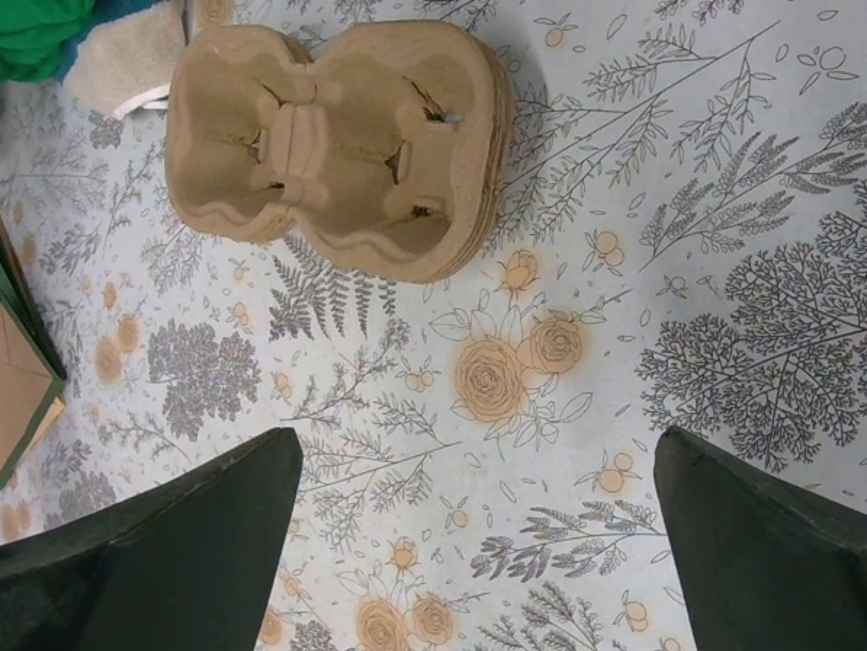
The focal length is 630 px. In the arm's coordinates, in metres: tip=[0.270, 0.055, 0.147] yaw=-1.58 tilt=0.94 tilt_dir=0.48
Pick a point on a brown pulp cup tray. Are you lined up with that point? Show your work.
Brown pulp cup tray: at (346, 144)
Going straight down, the gripper lands at: (661, 374)
Offset right in the image ≈ -0.136 m
Offset up in the image ≈ 0.107 m
Image right, in the arm's axes = (cos(yaw), sin(yaw)) = (cos(-1.58), sin(-1.58)) = (-0.009, -1.000)
Image up, in the arm's axes = (-sin(yaw), cos(yaw)) = (1.000, -0.009)
Move = offset right * image right + offset up * image up = -0.136 * (-0.009, -1.000) + 0.107 * (1.000, -0.009) = (0.108, 0.135) m
New position = tip + move = (0.270, 0.055) + (0.108, 0.135) = (0.378, 0.190) m
Distance to move = sqrt(0.108^2 + 0.135^2) = 0.173 m
Lined up (within 0.02 m)? 0.173 >= 0.02, so no
